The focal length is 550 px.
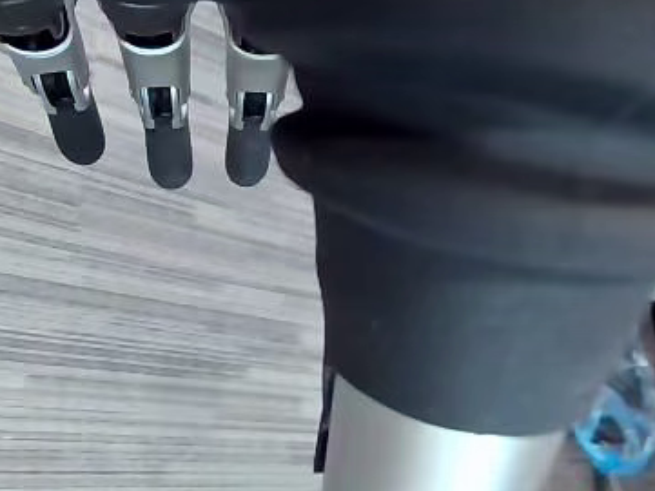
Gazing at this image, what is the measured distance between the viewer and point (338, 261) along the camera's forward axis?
76 millimetres

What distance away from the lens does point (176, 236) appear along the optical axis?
0.740 metres

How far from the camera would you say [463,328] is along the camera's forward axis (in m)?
0.068

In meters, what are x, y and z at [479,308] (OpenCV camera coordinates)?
(0.018, 0.008, 0.067)

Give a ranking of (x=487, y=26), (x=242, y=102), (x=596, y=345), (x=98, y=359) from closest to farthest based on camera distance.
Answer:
(x=487, y=26) → (x=596, y=345) → (x=242, y=102) → (x=98, y=359)

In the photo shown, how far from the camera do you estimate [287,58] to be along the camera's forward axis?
65 millimetres

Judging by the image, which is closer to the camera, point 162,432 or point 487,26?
point 487,26

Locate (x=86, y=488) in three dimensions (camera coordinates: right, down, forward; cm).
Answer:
(-26.5, 26.7, 57.6)

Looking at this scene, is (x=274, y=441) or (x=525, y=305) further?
(x=274, y=441)

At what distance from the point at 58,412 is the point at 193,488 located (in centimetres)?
19.1

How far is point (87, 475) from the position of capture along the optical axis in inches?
22.88

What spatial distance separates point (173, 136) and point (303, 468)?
0.695 meters

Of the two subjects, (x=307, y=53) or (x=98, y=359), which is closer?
(x=307, y=53)

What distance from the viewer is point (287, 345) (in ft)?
2.662

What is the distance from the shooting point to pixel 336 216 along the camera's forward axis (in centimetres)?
7.1

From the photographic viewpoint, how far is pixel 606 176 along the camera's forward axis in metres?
0.058

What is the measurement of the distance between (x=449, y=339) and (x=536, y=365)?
0.011m

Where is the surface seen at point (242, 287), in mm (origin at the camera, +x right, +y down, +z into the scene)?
(-125, 61, 786)

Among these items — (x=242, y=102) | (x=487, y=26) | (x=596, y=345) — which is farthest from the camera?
(x=242, y=102)

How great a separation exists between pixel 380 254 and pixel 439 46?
0.026m

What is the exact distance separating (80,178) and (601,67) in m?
0.708

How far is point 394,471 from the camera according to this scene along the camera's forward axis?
0.082 meters

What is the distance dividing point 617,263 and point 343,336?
0.036 m
